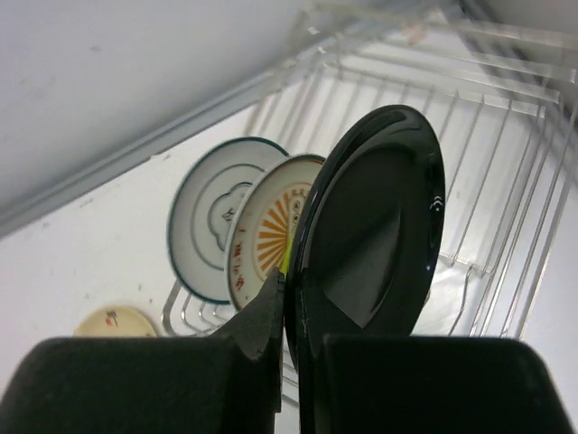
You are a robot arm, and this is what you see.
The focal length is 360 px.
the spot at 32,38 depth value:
38.5 cm
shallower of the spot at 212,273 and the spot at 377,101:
the spot at 212,273
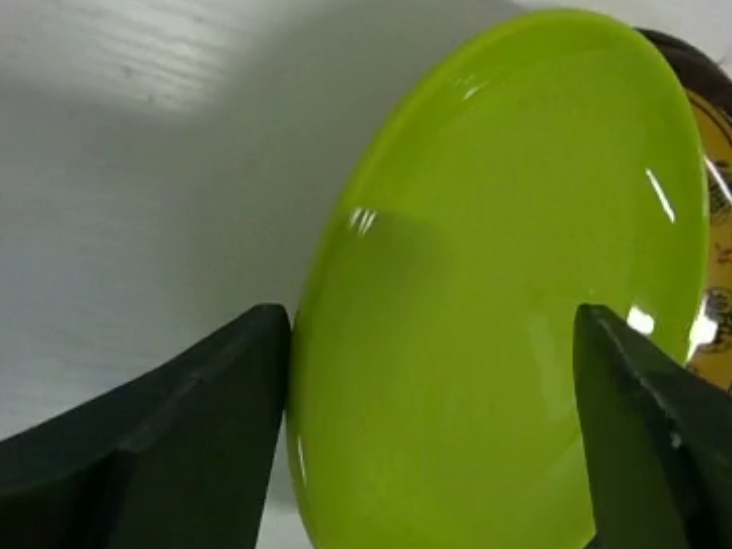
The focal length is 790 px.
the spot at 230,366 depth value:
11.6 cm
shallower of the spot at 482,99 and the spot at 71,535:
the spot at 71,535
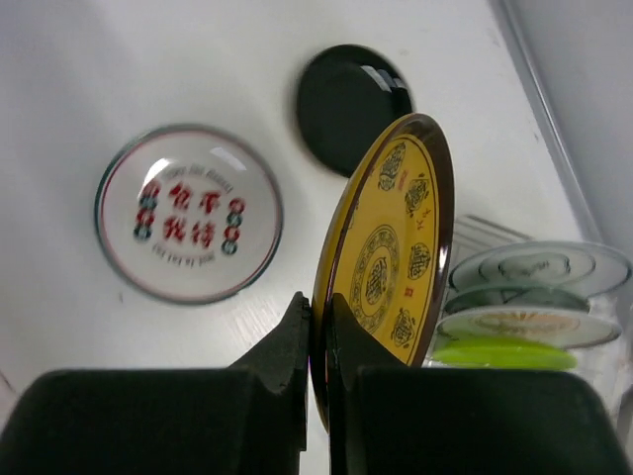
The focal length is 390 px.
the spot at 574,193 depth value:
58.0 cm
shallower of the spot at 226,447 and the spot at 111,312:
the spot at 226,447
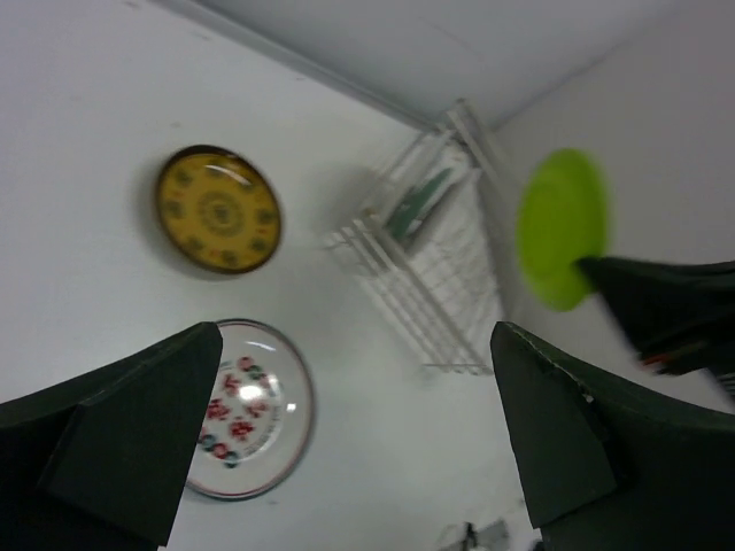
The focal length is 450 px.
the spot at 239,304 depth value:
49.4 cm
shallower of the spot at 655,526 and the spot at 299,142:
the spot at 655,526
